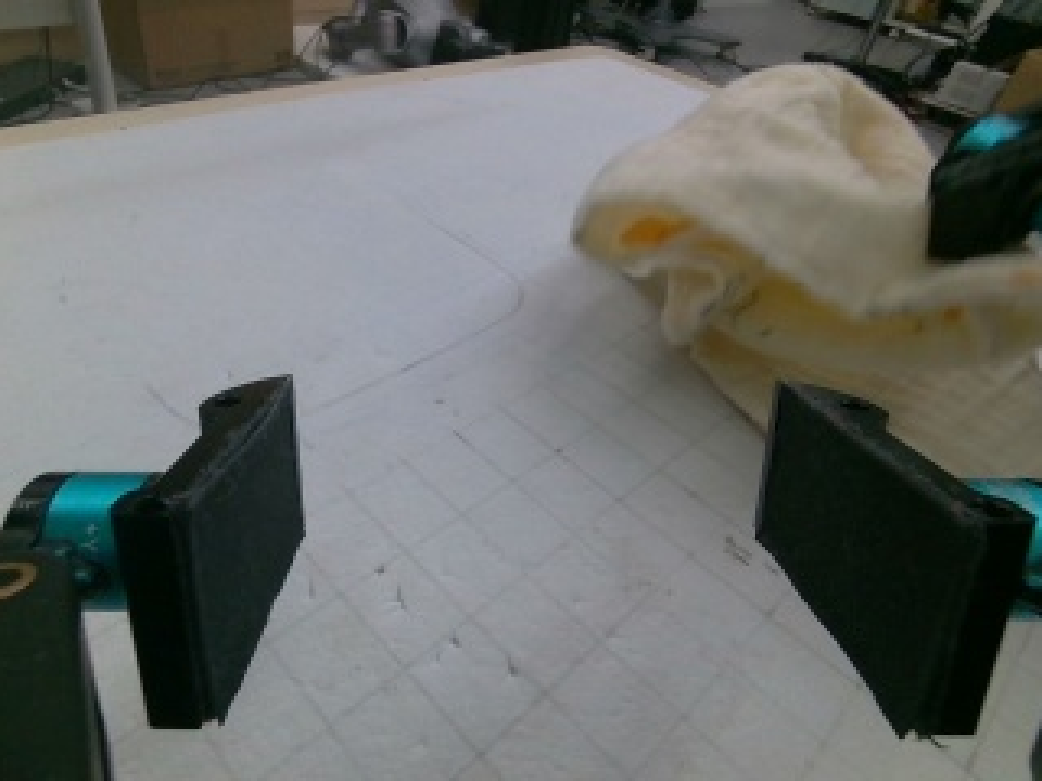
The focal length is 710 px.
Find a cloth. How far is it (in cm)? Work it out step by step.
Location: (757, 209)
Edge pixels: (752, 418), (926, 199)
Size in pixels = sqrt((926 - 752)**2 + (418 - 199)**2) = 280 px
Real size ~ 8.1 cm
Distance from the camera = focal length * real size / size in pixels = 710 * 8.1 / 280 = 20.5 cm
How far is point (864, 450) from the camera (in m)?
0.081
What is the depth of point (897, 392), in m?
0.233
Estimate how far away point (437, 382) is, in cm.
23.3
